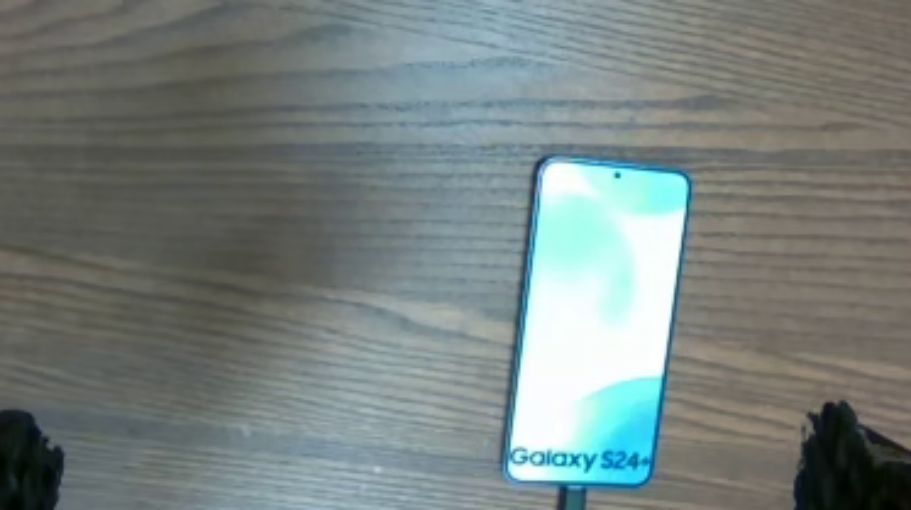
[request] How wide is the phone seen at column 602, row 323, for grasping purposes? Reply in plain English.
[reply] Somewhere near 73 mm.
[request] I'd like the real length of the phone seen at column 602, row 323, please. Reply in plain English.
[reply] Roughly 158 mm.
